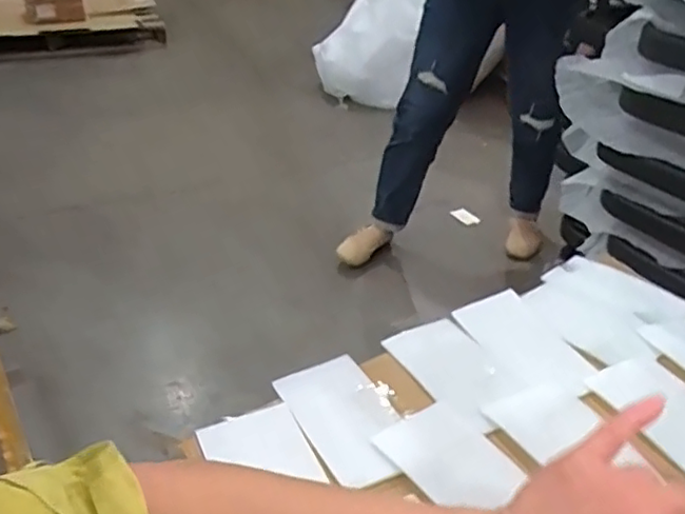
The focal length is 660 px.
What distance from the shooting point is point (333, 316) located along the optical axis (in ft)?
5.98

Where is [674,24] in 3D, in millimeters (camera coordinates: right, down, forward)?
(443, -310, 877)

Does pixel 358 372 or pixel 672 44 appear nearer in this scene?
pixel 358 372

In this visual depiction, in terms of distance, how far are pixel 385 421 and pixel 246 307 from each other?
127.3 cm

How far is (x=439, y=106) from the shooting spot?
64.84 inches

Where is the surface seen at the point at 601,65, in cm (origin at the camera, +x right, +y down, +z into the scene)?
(37.0, -27.4, 94.1)

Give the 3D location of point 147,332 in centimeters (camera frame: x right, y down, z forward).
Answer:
(-50.1, 19.3, 168.8)

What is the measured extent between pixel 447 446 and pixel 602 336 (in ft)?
0.74

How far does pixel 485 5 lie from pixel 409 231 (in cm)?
80.9

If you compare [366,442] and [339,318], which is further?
[339,318]

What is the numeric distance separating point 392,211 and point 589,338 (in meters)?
1.24

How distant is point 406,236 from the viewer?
2.17 metres

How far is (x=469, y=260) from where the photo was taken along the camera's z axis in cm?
211.3

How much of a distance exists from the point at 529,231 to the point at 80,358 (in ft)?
4.25

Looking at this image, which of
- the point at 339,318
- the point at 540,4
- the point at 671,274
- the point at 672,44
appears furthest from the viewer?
the point at 339,318

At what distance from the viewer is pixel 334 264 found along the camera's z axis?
1843 mm

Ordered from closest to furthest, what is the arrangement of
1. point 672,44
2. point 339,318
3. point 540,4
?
point 672,44 < point 540,4 < point 339,318

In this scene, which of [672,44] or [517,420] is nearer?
[517,420]

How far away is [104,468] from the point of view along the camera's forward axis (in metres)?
0.28

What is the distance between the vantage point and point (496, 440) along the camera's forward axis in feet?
1.79

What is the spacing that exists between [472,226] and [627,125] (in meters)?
1.14

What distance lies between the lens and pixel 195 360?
66.49 inches

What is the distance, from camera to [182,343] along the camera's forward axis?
1.70 m
